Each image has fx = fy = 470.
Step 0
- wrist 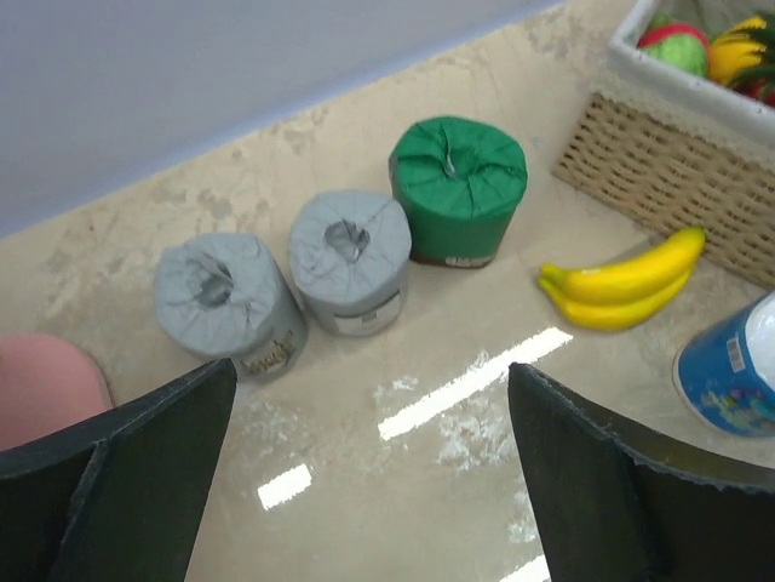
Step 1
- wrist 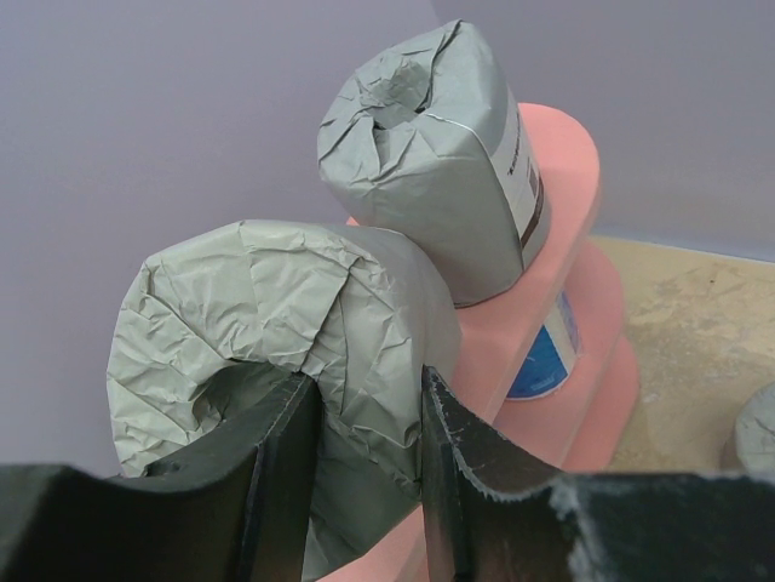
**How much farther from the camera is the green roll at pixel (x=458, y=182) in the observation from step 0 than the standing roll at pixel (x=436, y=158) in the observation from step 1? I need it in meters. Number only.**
0.208

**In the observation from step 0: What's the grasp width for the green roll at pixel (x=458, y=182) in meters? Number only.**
0.116

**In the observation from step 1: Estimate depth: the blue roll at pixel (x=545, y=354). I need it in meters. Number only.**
0.356

